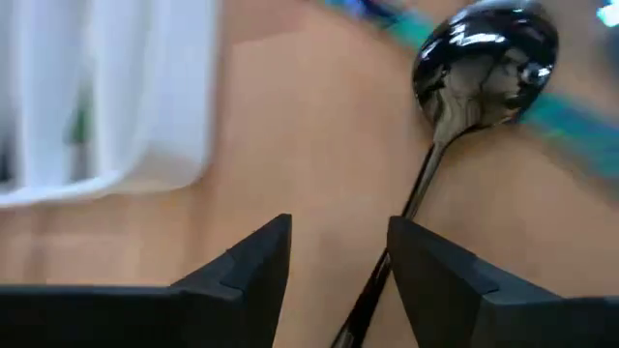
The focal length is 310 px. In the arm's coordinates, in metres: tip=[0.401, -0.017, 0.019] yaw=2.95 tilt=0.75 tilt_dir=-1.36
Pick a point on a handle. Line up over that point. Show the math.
Handle: pixel (381, 280)
Spot straight below the gripper: (352, 238)
Offset right in the image: about 0.010 m
Offset up in the image: about -0.016 m
Image right, in the arm's axes = (cos(yaw), sin(yaw)) = (cos(2.95), sin(2.95)) = (-0.982, 0.190)
Image up, in the arm's axes = (-sin(yaw), cos(yaw)) = (-0.190, -0.982)
Move = offset right * image right + offset up * image up = 0.010 * (-0.982, 0.190) + (-0.016) * (-0.190, -0.982) = (-0.007, 0.018) m
Target = tip + move = (0.401, -0.017) + (-0.007, 0.018) = (0.394, 0.001) m
Length of the move = sqrt((-0.007)^2 + 0.018^2) = 0.019 m
Lined up before moving (within 0.02 m)? 0.019 < 0.02, so yes
